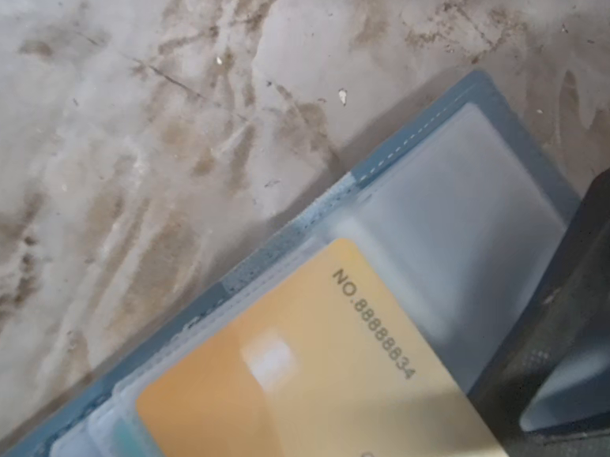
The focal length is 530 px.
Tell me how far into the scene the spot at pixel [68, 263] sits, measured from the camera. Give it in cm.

Estimated at 11cm.

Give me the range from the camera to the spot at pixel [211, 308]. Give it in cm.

11cm, roughly.

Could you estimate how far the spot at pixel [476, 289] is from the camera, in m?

Somewhere near 0.15m.

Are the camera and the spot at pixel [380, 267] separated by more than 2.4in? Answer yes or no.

yes

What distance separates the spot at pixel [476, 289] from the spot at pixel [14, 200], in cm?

It's about 12cm.

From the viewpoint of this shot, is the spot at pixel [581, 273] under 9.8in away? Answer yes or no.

yes

